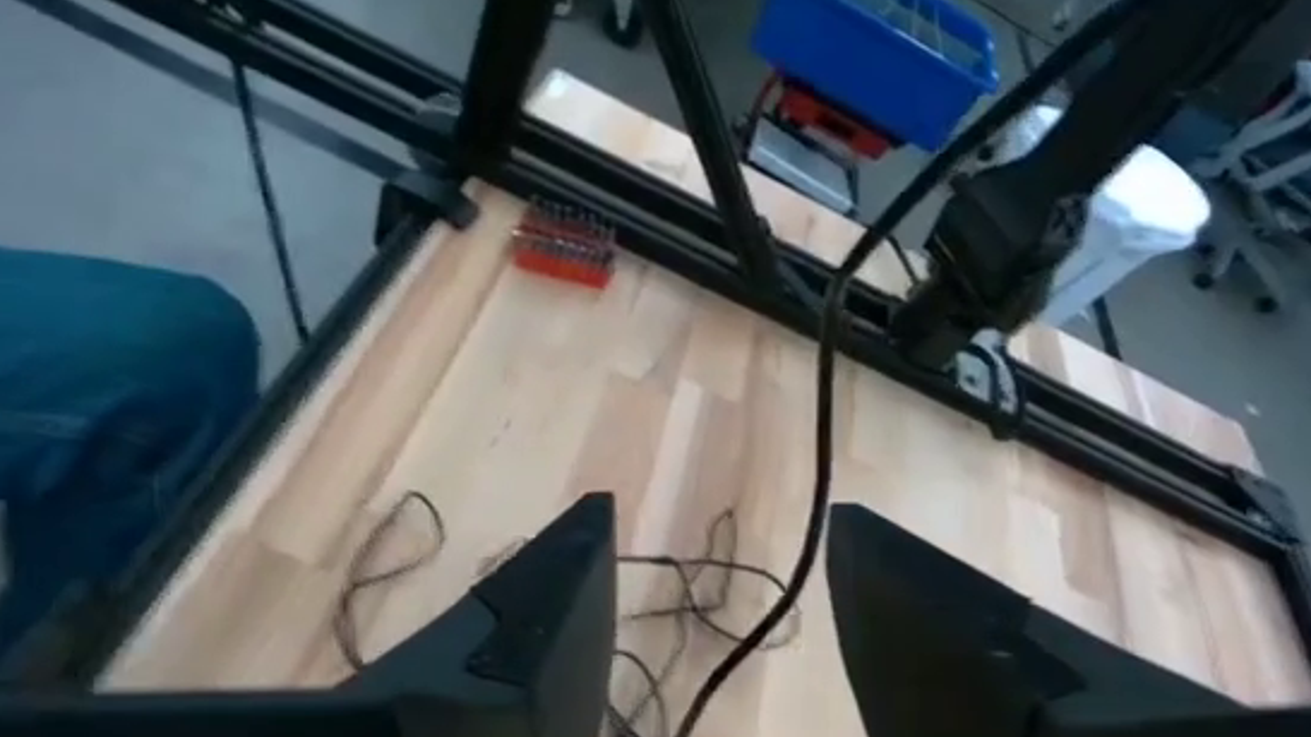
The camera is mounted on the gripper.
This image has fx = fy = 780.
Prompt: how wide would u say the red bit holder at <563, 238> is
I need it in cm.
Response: 6.7 cm

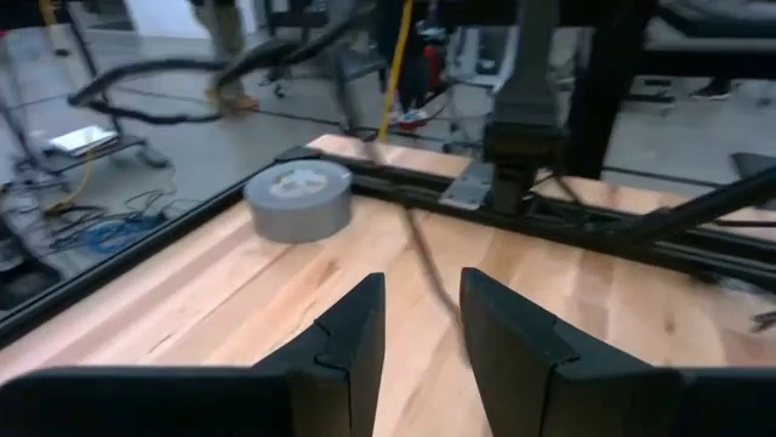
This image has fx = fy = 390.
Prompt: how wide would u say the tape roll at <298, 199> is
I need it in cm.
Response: 12.7 cm

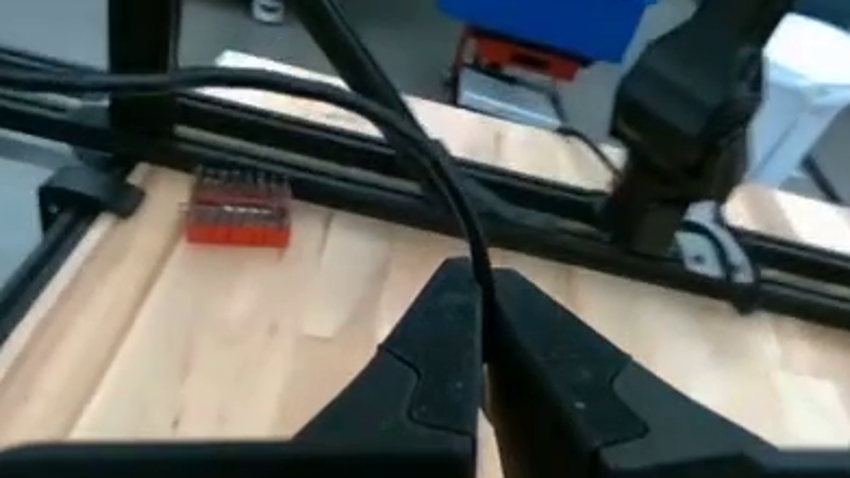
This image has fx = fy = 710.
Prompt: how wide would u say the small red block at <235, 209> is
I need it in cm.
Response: 6.3 cm

